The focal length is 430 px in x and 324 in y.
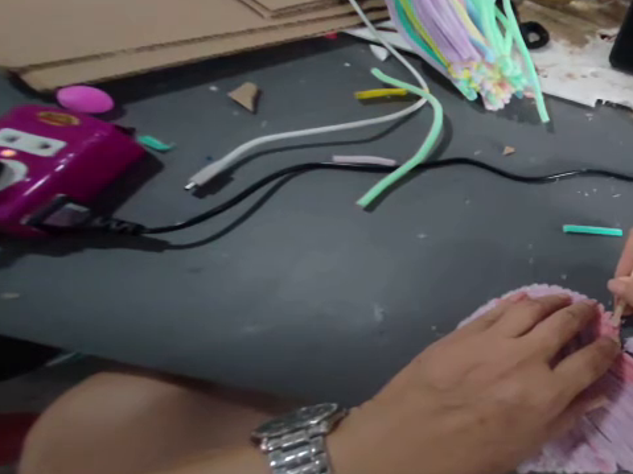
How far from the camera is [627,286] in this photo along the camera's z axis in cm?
19.4

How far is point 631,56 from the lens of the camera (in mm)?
336

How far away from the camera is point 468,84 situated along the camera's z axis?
0.363m

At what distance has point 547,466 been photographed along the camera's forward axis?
201mm

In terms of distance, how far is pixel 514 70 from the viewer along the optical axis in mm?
334

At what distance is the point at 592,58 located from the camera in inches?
14.48

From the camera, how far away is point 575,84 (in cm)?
35.3

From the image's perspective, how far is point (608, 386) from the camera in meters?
0.208
